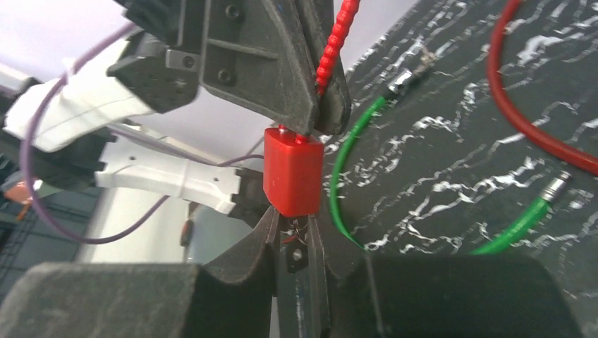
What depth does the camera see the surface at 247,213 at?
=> 49.5 centimeters.
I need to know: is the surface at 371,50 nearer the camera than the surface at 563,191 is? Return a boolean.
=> False
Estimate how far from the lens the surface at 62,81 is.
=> 31.0 centimeters.
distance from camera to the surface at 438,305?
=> 3.5 centimeters.
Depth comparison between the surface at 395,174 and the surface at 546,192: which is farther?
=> The surface at 395,174.
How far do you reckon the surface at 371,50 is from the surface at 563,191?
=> 42.6 centimeters.
